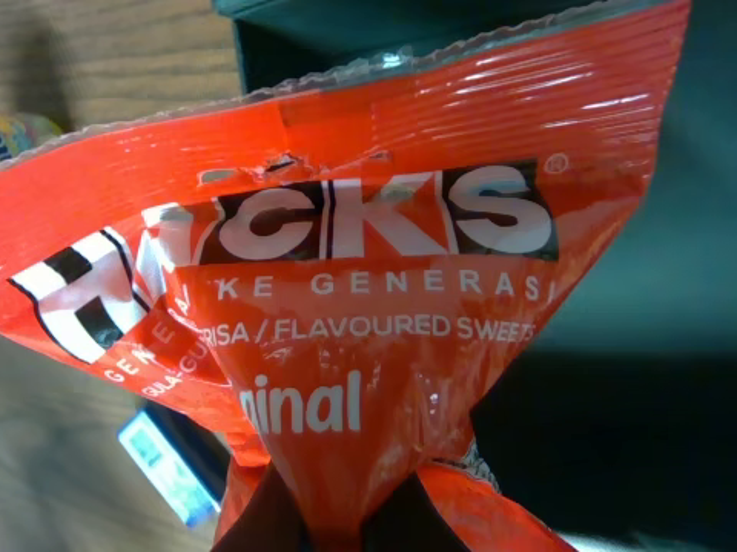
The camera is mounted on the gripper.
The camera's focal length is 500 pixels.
Depth of the spot at pixel (521, 437) from the viewer?
(a) 45 centimeters
(b) 24 centimeters
=> (b) 24 centimeters
Depth of the spot at pixel (512, 462) from the viewer?
(a) 25 centimeters
(b) 45 centimeters
(c) 83 centimeters
=> (a) 25 centimeters
Depth of the spot at pixel (63, 118) from the viewer?
(a) 29 centimeters
(b) 8 centimeters
(c) 19 centimeters
(d) 12 centimeters
=> (a) 29 centimeters
Depth of the spot at pixel (415, 374) from the viewer?
(a) 7 centimeters
(b) 15 centimeters
=> (a) 7 centimeters
